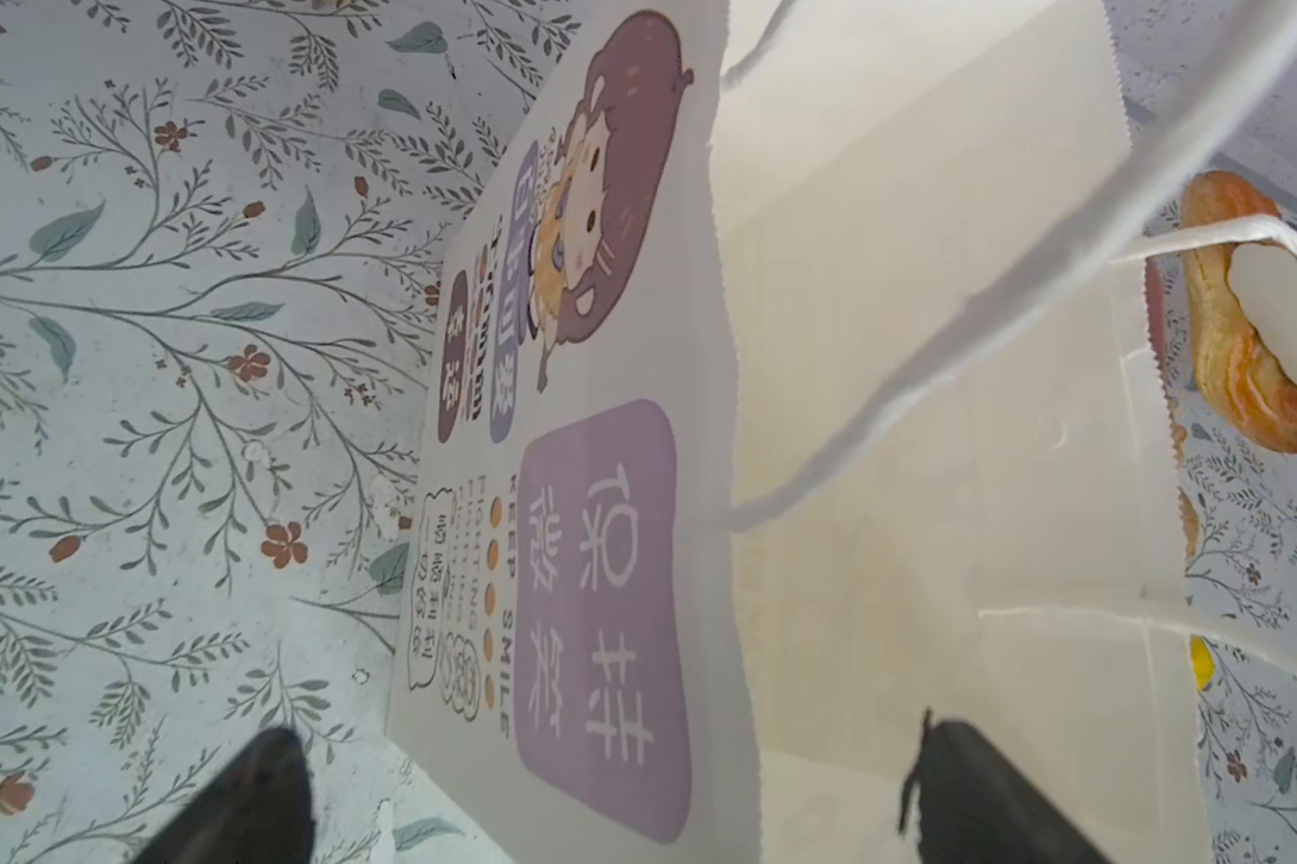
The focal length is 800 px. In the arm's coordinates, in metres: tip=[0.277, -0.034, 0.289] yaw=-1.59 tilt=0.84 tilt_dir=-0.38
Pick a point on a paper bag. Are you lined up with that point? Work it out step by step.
Paper bag: pixel (664, 686)
Going straight down, the gripper lands at: (377, 641)
Offset right in the image ≈ 0.021 m
Offset up in the image ≈ 0.004 m
Image right, in the arm's axes = (cos(yaw), sin(yaw)) = (cos(-1.59), sin(-1.59)) = (-0.019, -1.000)
Image up, in the arm's axes = (-sin(yaw), cos(yaw)) = (1.000, -0.019)
Move = offset right × image right + offset up × image up = 0.021 × (-0.019, -1.000) + 0.004 × (1.000, -0.019) = (0.004, -0.021) m
New position = tip + move = (0.277, -0.034) + (0.004, -0.021) = (0.281, -0.055) m
Length of the move = √(0.004² + (-0.021)²) = 0.021 m
Lined up (within 0.02 m)? 0.021 ≥ 0.02, so no
